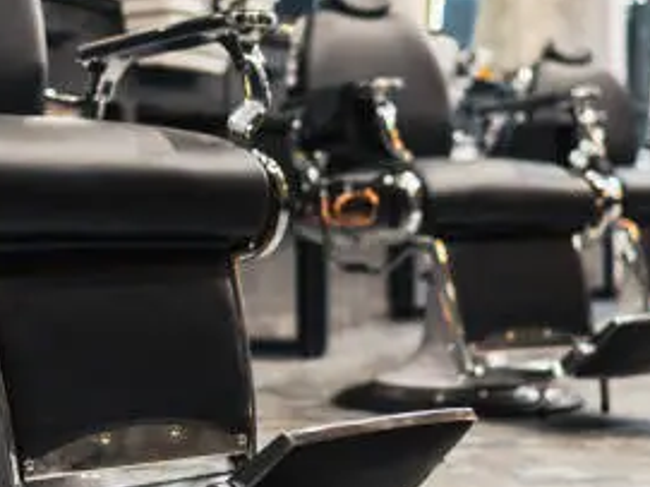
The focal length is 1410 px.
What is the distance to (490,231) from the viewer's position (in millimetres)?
3062

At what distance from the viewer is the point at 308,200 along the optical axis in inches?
127

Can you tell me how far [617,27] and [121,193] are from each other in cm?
677

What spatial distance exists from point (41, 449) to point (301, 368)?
2.51 m

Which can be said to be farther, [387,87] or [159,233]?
[387,87]

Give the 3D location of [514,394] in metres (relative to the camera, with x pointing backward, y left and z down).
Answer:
(-3.16, -0.42, 0.34)

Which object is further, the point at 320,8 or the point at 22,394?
the point at 320,8

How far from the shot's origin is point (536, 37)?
283 inches

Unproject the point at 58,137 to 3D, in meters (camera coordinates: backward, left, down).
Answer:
(-1.53, 0.29, -0.12)

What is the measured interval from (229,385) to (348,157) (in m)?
1.54

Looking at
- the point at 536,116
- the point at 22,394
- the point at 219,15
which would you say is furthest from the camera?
the point at 536,116

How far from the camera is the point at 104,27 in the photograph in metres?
3.23

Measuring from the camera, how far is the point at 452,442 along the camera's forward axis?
4.97 feet

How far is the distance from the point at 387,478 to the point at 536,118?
2.78m

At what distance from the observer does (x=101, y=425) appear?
1.58 metres

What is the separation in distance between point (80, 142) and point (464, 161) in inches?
65.2

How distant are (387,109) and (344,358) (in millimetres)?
1383

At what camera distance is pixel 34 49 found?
204 cm

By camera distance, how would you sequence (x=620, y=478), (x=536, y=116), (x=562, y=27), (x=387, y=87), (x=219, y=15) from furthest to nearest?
(x=562, y=27) → (x=536, y=116) → (x=387, y=87) → (x=620, y=478) → (x=219, y=15)

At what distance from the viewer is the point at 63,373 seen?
5.15 ft

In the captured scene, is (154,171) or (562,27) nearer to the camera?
(154,171)

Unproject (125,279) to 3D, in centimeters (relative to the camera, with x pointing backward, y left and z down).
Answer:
(-164, 23, 4)

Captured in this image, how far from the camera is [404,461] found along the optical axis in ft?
4.87
